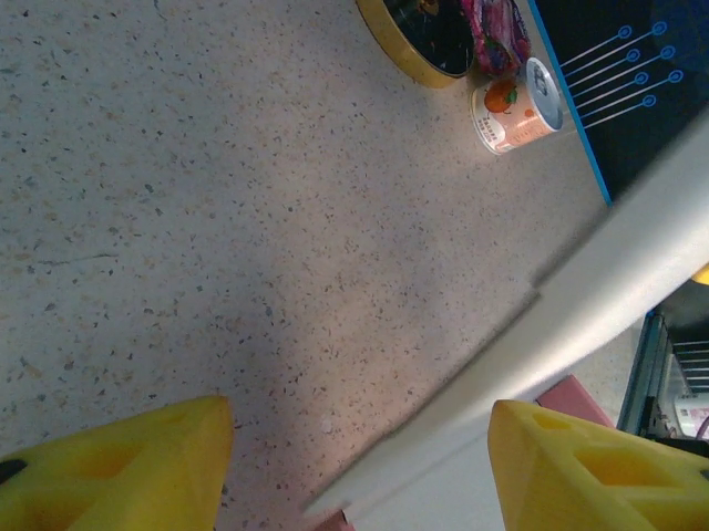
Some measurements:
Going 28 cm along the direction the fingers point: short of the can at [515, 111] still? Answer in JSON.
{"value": true}
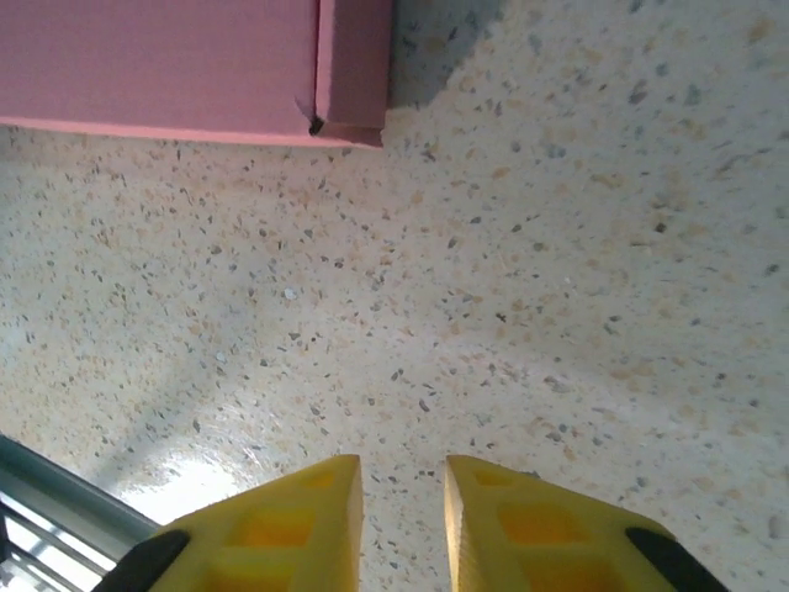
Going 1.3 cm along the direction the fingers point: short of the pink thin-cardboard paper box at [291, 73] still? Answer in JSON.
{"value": true}
